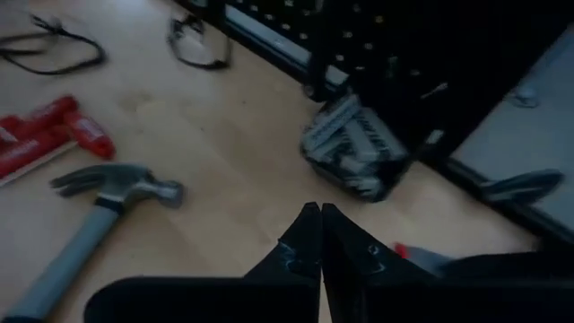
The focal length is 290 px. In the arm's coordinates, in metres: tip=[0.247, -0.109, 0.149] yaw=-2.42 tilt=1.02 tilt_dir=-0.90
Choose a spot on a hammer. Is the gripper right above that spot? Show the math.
Hammer: pixel (128, 184)
Spot straight below the gripper: (283, 306)
Error right in the picture ~ -0.146 m
Error up in the picture ~ 0.093 m
Picture right, in the arm's axes = (cos(yaw), sin(yaw)) = (cos(-2.42), sin(-2.42)) = (-0.751, -0.661)
Picture up, in the arm's axes = (-sin(yaw), cos(yaw)) = (0.661, -0.751)
Move = error right * picture right + error up * picture up = -0.146 * (-0.751, -0.661) + 0.093 * (0.661, -0.751) = (0.171, 0.027) m
Goal = tip + move = (0.247, -0.109) + (0.171, 0.027) = (0.418, -0.082) m
Length of the move = sqrt(0.171**2 + 0.027**2) = 0.173 m
Lined up (within 0.02 m)? 0.173 >= 0.02, so no
